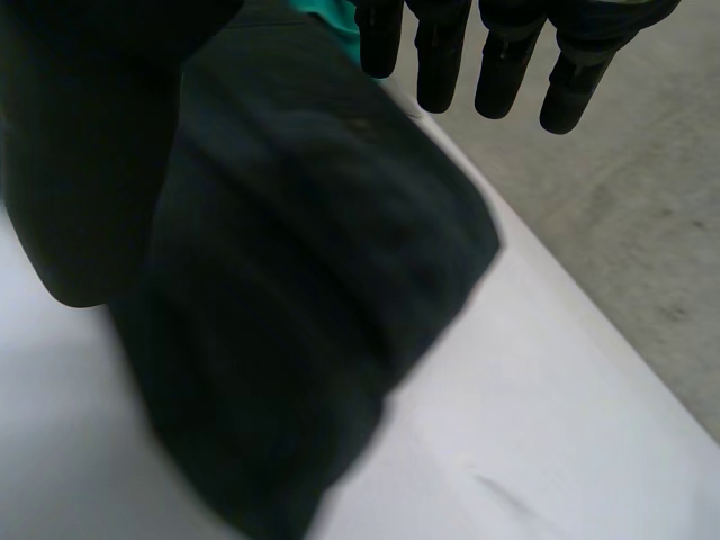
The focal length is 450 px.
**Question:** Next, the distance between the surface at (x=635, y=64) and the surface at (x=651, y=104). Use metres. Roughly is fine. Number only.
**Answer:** 0.06

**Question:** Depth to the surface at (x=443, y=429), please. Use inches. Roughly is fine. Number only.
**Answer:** 9

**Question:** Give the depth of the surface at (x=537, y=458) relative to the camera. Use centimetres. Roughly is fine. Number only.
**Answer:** 27

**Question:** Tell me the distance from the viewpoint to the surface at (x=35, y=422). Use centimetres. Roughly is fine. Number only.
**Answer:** 13

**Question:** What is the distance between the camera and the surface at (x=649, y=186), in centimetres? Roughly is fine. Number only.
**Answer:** 62

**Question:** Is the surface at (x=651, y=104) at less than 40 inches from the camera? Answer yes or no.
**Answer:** Yes

